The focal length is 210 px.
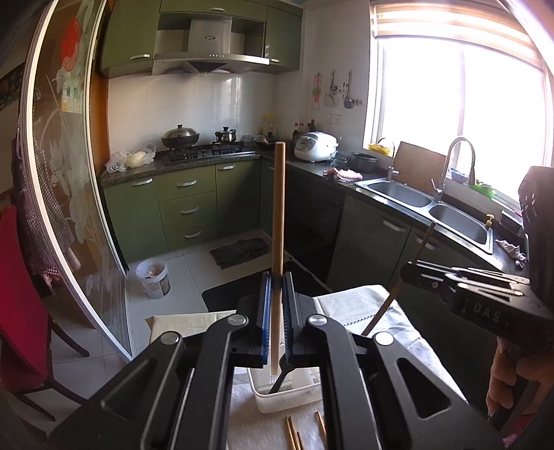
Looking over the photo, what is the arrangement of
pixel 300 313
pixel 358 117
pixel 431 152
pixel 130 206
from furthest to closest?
1. pixel 358 117
2. pixel 130 206
3. pixel 431 152
4. pixel 300 313

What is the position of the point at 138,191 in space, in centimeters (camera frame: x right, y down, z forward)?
(-95.7, -24.6, 125.8)

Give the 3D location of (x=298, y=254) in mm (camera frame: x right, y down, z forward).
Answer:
(178, 208, 1597)

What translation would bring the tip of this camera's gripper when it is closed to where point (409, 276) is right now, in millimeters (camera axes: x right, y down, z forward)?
(112, 6, 18)

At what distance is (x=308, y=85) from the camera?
5.533ft

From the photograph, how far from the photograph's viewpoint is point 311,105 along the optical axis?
5.750 ft

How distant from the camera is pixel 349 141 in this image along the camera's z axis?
155.7 centimetres

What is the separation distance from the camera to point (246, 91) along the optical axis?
1.858m

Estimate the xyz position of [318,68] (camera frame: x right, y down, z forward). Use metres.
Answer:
(0.391, -1.455, 1.536)

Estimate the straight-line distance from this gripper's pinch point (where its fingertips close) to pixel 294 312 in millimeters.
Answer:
46

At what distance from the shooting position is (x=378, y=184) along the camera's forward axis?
1.180 metres

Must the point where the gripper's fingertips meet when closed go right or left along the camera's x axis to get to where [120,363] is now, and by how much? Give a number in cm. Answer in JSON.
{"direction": "left", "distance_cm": 88.9}

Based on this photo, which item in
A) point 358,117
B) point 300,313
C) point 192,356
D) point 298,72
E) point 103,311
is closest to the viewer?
point 192,356

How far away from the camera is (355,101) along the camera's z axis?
1.391 meters

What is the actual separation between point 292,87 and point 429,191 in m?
1.609

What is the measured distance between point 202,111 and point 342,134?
51.06 inches

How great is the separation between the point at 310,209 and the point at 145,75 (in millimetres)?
1827

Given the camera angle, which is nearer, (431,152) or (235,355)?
(235,355)

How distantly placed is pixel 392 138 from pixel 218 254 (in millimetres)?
1699

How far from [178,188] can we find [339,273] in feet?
4.114

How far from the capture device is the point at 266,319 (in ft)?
0.273

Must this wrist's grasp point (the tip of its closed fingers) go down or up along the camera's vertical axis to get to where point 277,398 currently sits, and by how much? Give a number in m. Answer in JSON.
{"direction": "down", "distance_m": 0.195}

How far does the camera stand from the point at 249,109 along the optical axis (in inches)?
77.61

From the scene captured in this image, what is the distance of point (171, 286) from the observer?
4.614ft

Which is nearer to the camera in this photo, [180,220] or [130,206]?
[130,206]

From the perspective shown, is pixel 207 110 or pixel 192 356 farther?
pixel 207 110

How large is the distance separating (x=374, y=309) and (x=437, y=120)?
136.9 cm
